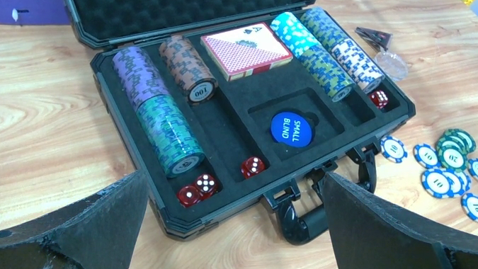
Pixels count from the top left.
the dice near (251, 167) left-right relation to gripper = Right.
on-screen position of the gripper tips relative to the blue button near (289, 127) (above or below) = Below.
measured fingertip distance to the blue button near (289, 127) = 202 millimeters.
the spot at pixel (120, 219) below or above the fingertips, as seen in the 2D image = Below.
